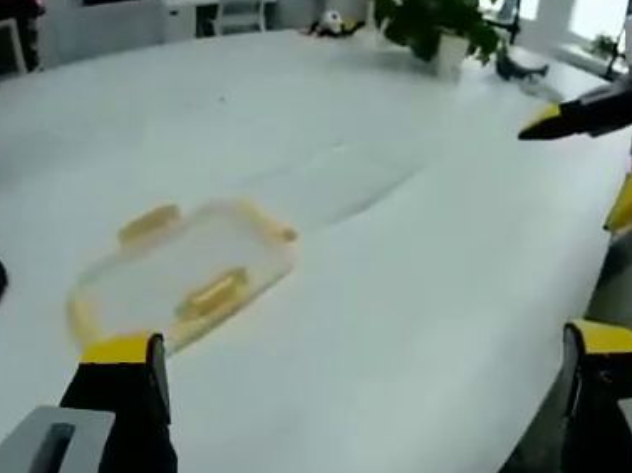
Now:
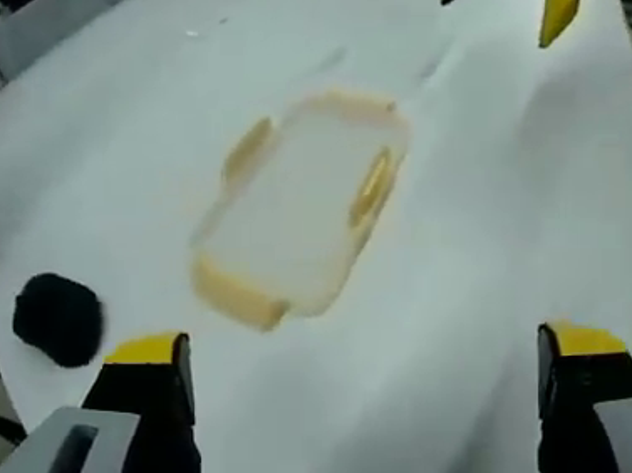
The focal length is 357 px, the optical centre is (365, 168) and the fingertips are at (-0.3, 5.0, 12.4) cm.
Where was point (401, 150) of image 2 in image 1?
[272, 276]
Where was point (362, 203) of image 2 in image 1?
[195, 306]
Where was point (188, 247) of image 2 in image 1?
[75, 283]
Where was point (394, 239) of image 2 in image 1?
[220, 347]
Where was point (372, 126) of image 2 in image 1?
[263, 246]
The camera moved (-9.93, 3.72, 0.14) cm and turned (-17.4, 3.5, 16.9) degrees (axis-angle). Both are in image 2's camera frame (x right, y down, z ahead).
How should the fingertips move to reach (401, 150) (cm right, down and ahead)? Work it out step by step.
In image 1: (272, 276)
Lens distortion: small
Corrected for the turn = (272, 276) rotated by (17.4, -3.5, -16.9) degrees = (273, 191)
Parallax in x = 273 - 401 = -128 px
Pixels from centre = 273 - 365 = -92 px
Depth = (focal length · move right - pixels from centre · move ahead) / parallax = (357 · (-9.93) - (-92) · 0.14) / (-128) = (-3545.01 - (-12.88)) / (-128) = -3532.13 / (-128) = 27.6 cm
Right of the camera = (x - centre x) · depth / focal length = (401 - 365) · 27.6 / 357 = 2.8 cm
Down from the camera = (y - centre y) · depth / focal length = (150 - 168) · 27.6 / 357 = -1.4 cm
From the fingertips = (right, down, depth) - fingertips = (2.8, -1.4, 27.6) - (-0.3, 5.0, 12.4) = (3.1, -6.4, 15.2) cm
Between the fingers? no
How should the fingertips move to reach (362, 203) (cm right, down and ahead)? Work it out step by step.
In image 1: (195, 306)
Lens distortion: too large to triangulate
Estimated depth ≈ 21.5 cm
Right of the camera = (x - centre x) · depth / focal length = (362 - 365) · 21.5 / 357 = -0.2 cm
Down from the camera = (y - centre y) · depth / focal length = (203 - 168) · 21.5 / 357 = 2.1 cm
From the fingertips = (right, down, depth) - fingertips = (-0.2, 2.1, 21.5) - (-0.3, 5.0, 12.4) = (0.1, -2.9, 9.1) cm
Between the fingers? no
